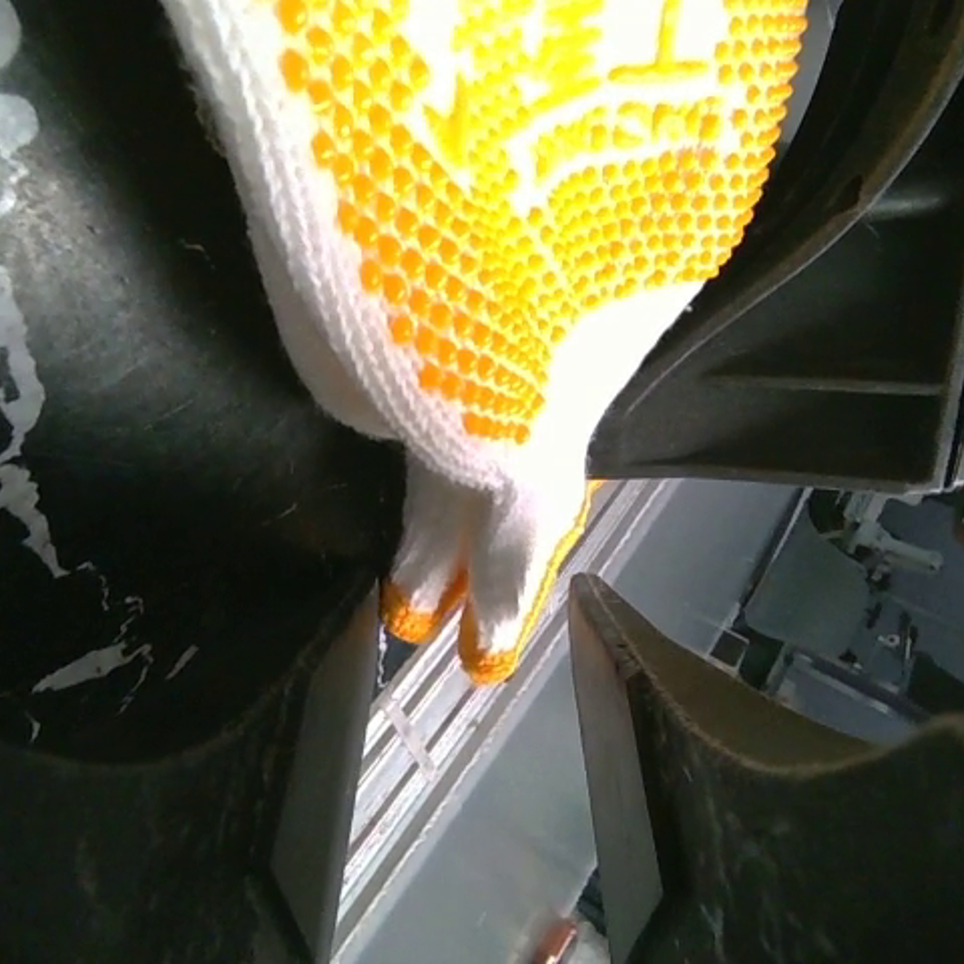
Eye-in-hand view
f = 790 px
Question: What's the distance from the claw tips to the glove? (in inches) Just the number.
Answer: 2.9

